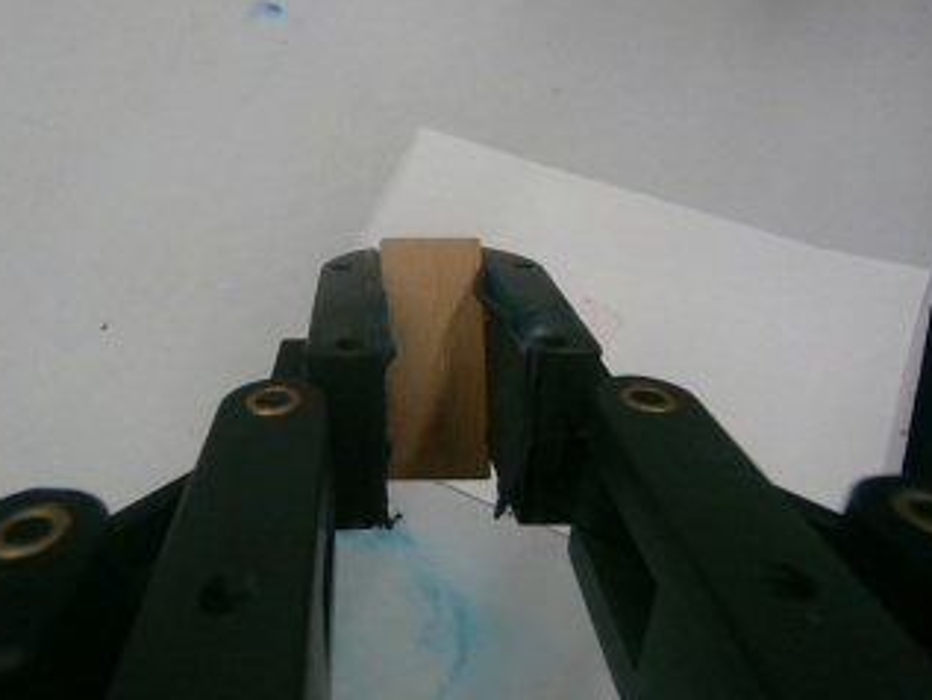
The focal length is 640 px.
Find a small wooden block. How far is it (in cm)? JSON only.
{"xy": [433, 375], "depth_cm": 10.2}
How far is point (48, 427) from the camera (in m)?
0.18
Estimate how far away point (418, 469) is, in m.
0.10
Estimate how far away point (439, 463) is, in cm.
10.2
